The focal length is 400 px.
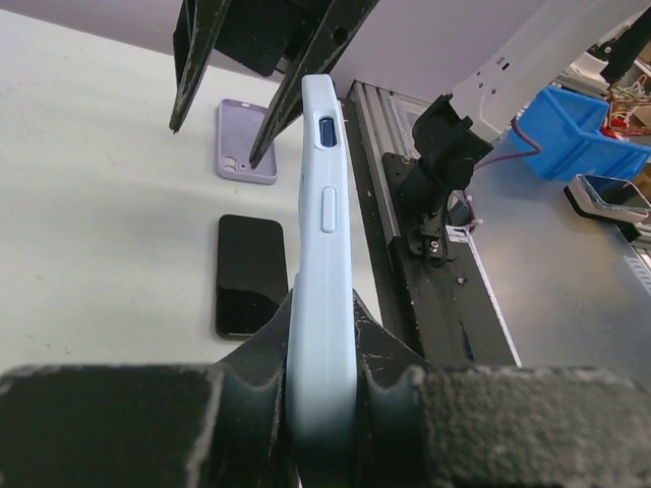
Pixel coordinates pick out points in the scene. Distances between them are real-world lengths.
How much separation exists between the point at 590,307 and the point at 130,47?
0.778 metres

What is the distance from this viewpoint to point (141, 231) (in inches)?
15.71

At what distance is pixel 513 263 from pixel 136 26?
2.256ft

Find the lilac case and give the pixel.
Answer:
(247, 140)

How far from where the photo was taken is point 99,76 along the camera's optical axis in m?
0.519

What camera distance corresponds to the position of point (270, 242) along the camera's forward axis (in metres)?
0.438

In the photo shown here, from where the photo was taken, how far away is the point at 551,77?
39.4 cm

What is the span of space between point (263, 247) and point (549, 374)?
0.406 meters

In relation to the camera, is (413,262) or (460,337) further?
(413,262)

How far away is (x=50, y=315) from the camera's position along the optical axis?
32.1 cm

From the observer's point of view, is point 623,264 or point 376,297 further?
point 623,264

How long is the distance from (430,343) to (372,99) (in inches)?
19.00

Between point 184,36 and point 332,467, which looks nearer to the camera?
point 332,467

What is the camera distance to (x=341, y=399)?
0.079 m

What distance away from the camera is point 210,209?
1.462 ft

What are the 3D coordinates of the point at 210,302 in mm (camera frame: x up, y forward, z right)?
(-53, 377, -113)

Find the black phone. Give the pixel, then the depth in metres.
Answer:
[249, 273], 0.405 metres

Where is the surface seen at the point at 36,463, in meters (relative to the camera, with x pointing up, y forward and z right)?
(-0.016, 0.030, -0.022)

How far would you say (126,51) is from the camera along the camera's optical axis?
573 millimetres
